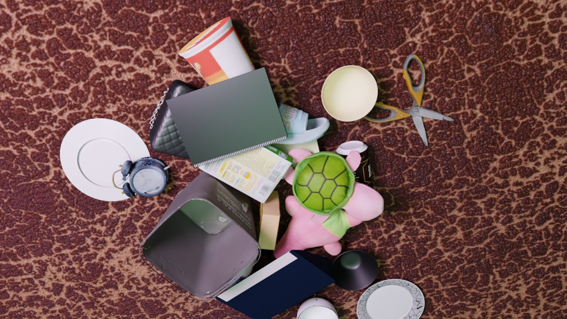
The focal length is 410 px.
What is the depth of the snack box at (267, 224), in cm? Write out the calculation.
Opposite edges: (274, 190), (271, 250)
Actual size ≈ 14.1 cm
Apparent size = √((274 − 271)² + (250 − 190)²) = 60 px
Distance from the camera = focal length × actual size ÷ apparent size = 410 × 14.1 ÷ 60 = 96.3 cm
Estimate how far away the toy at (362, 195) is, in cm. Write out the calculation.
Opposite edges: (285, 199), (383, 199)
Actual size ≈ 21.4 cm
Apparent size = 383 − 285 = 98 px
Distance from the camera = focal length × actual size ÷ apparent size = 410 × 21.4 ÷ 98 = 89.5 cm
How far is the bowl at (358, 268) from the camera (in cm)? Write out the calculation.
Opposite edges: (332, 270), (378, 270)
Actual size ≈ 12.0 cm
Apparent size = 378 − 332 = 46 px
Distance from the camera = focal length × actual size ÷ apparent size = 410 × 12.0 ÷ 46 = 107.0 cm
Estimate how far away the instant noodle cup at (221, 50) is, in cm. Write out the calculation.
Opposite edges: (178, 54), (234, 27)
Actual size ≈ 12.6 cm
Apparent size = √((234 − 178)² + (54 − 27)²) = 62 px
Distance from the camera = focal length × actual size ÷ apparent size = 410 × 12.6 ÷ 62 = 83.3 cm
